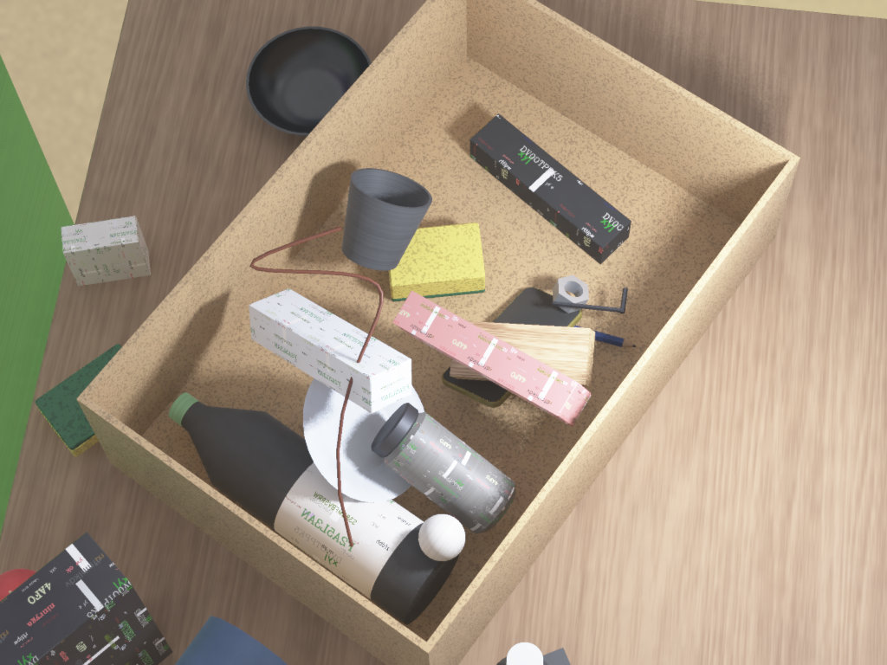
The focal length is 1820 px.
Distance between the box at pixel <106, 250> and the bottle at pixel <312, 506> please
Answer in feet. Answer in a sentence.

I get 1.2 feet.

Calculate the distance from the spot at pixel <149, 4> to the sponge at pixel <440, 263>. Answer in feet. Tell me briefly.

Roughly 1.6 feet in a straight line.

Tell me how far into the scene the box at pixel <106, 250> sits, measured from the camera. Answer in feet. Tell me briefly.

Roughly 6.0 feet.

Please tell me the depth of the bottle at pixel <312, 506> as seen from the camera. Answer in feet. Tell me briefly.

About 5.6 feet from the camera.

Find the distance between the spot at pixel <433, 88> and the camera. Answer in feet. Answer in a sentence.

That's 6.5 feet.

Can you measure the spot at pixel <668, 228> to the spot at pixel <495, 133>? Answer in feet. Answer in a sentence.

It comes to 0.7 feet.

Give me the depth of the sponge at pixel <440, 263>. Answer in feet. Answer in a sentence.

It's about 6.1 feet away.

